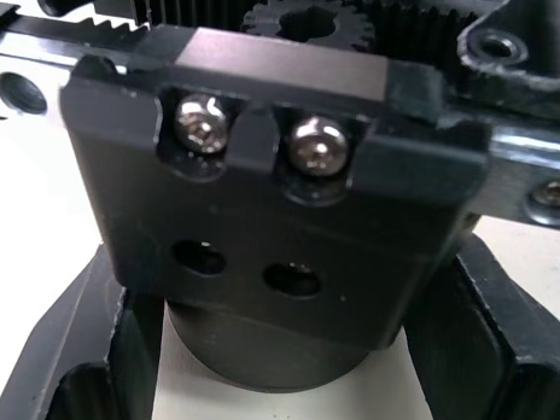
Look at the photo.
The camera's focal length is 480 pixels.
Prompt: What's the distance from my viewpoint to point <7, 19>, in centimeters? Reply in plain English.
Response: The distance between the lens and point <7, 19> is 5.9 cm.

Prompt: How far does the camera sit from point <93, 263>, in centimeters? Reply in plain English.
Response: Point <93, 263> has a depth from the camera of 7.1 cm.

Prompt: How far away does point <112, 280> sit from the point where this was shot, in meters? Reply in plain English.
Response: The distance from the camera to point <112, 280> is 0.068 m.

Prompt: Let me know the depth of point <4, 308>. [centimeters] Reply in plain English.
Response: From the viewpoint of this photo, point <4, 308> is 9.0 cm away.

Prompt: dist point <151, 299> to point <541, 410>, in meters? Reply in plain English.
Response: The distance from point <151, 299> to point <541, 410> is 0.054 m.

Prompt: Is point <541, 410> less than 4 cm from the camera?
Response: Nope.

